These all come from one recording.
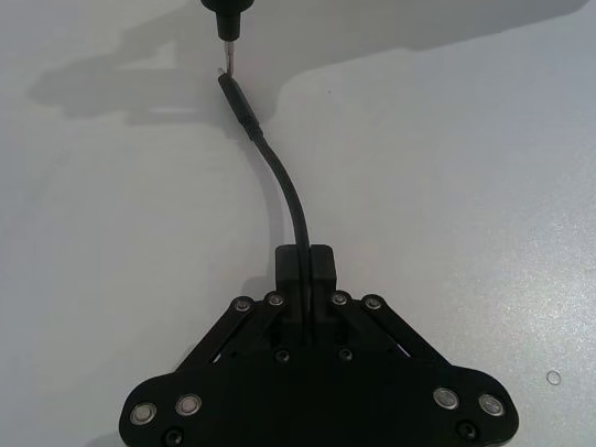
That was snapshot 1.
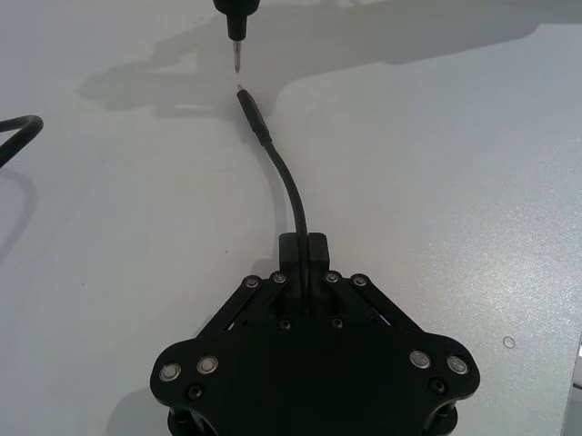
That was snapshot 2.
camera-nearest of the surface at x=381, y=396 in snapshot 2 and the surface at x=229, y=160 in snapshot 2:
The surface at x=381, y=396 in snapshot 2.
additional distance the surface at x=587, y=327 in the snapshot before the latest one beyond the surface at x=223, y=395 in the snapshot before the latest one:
2.5 inches.
